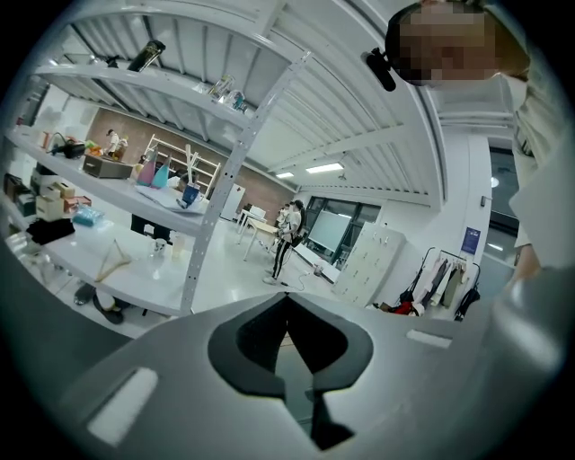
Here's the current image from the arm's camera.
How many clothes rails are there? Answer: There is one clothes rail.
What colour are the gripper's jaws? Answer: The gripper's jaws are black.
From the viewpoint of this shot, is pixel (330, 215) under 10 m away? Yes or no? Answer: yes
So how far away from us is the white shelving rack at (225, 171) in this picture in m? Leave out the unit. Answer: 0.4
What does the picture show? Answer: A fisheye view from a gripper shows a bright room with cluttered shelves, a clothes rack, cabinets, and a person close by at the upper right.
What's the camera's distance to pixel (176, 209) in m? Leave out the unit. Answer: 0.4
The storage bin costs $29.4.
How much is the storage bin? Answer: The storage bin costs $29.4.
